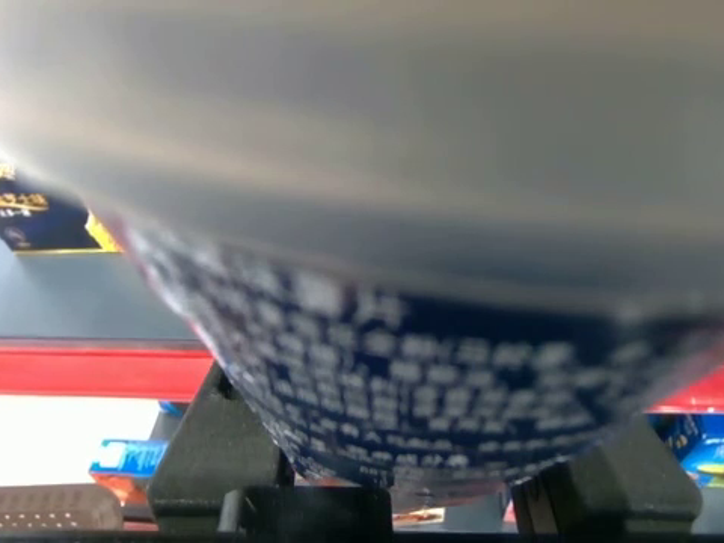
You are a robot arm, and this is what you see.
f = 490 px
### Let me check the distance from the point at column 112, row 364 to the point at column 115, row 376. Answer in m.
0.010 m

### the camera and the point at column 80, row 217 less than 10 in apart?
nope

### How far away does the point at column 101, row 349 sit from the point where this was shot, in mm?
364 mm

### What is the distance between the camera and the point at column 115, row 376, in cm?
36.9 cm

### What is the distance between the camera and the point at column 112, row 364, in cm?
36.6 cm

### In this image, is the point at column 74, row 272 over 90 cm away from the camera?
nope

